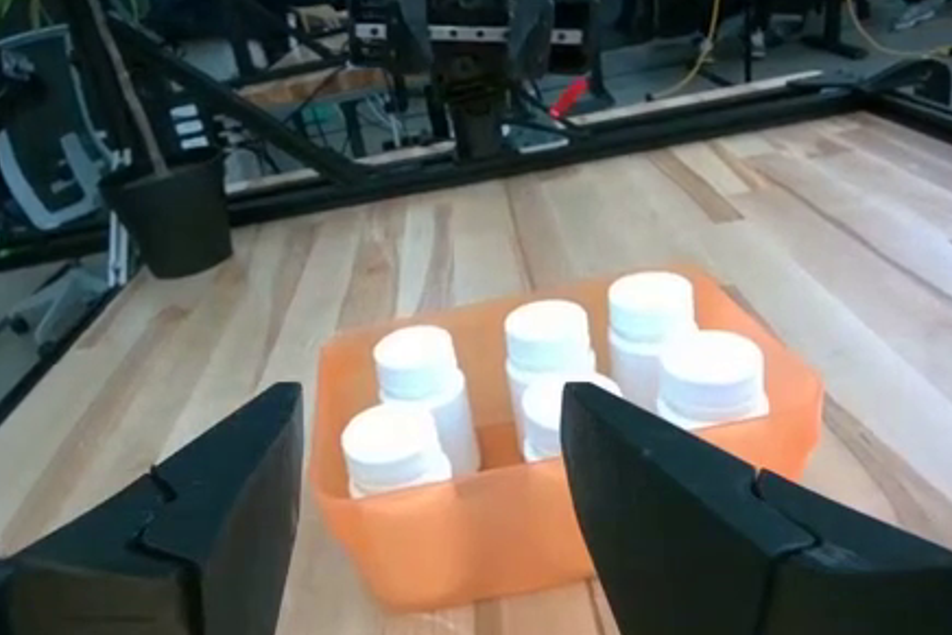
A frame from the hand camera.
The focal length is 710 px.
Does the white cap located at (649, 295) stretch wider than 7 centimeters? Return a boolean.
false

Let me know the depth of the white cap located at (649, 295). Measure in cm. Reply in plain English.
The distance between the lens and the white cap located at (649, 295) is 27.9 centimeters.

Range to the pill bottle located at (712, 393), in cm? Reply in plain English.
The estimated depth of the pill bottle located at (712, 393) from the camera is 25.4 centimeters.

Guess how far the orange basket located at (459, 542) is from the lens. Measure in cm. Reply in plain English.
Along the camera's viewing axis, the orange basket located at (459, 542) is 25.4 centimeters out.

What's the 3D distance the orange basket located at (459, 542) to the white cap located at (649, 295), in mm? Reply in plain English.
As the crow flies, the orange basket located at (459, 542) to the white cap located at (649, 295) is 120 millimeters.

